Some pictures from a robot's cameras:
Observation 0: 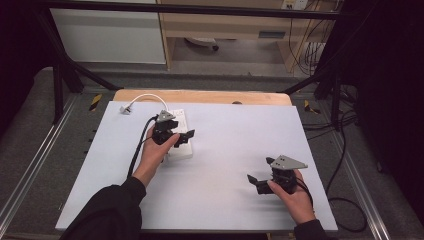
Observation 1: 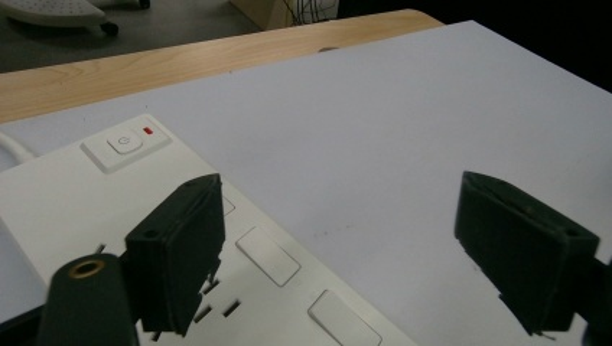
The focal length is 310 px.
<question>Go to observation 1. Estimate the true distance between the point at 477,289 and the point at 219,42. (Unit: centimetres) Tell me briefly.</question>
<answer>~33.8 centimetres</answer>
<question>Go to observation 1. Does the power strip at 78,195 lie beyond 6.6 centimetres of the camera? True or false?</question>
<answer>true</answer>
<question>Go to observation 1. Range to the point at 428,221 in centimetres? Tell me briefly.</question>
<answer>20.2 centimetres, roughly.</answer>
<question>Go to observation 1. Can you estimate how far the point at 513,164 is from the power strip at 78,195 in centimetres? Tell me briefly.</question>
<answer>Roughly 29.9 centimetres in a straight line.</answer>
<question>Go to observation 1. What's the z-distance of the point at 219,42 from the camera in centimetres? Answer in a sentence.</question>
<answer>The point at 219,42 sits about 35.2 centimetres away.</answer>
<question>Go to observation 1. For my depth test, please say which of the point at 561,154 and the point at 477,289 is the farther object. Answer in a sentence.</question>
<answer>It would be the point at 561,154.</answer>
